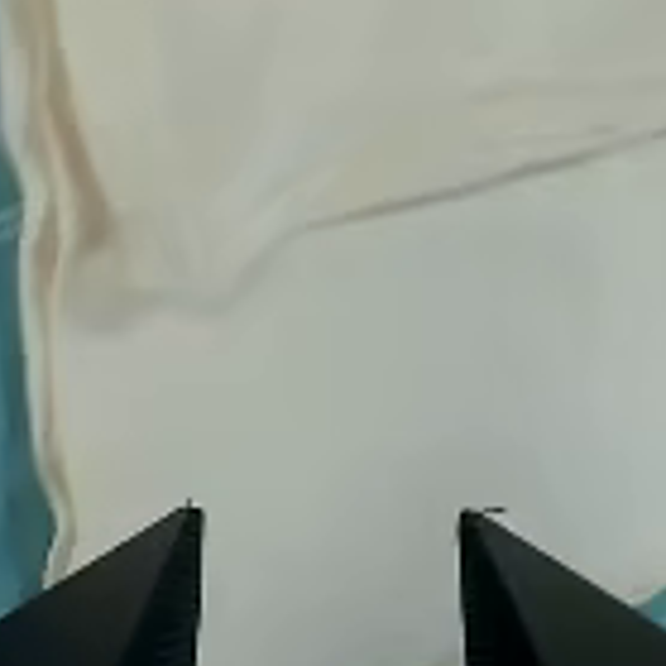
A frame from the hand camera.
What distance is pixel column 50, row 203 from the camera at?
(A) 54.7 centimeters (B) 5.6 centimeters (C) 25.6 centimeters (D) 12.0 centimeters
C
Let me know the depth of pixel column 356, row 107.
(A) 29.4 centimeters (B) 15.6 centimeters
A
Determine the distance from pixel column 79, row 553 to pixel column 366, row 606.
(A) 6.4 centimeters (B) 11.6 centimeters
B
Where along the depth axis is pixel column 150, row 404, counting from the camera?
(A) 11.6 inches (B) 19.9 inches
A
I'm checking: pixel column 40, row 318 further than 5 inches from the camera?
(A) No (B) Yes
B
